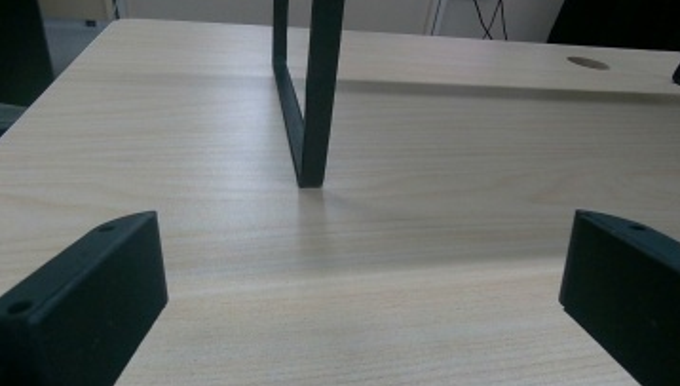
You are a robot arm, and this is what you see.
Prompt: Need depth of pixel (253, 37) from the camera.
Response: About 39.5 cm.

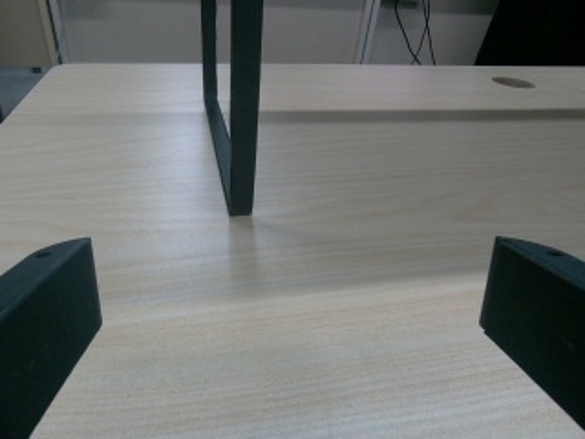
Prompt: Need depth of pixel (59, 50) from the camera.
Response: About 134.9 cm.

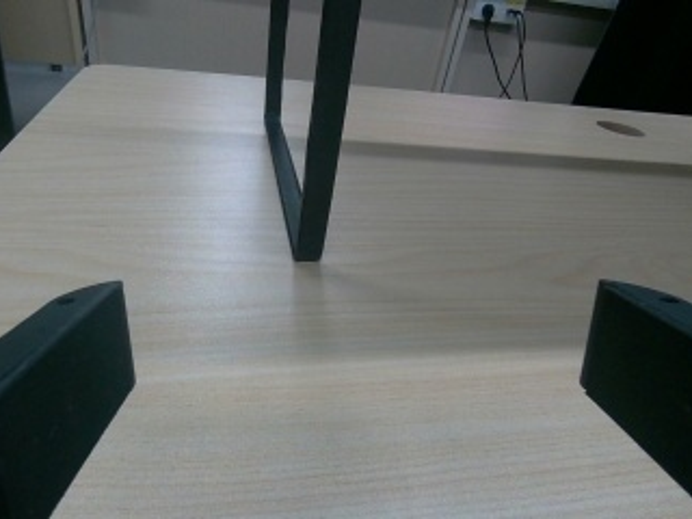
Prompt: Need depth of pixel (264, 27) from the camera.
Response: About 145.1 cm.

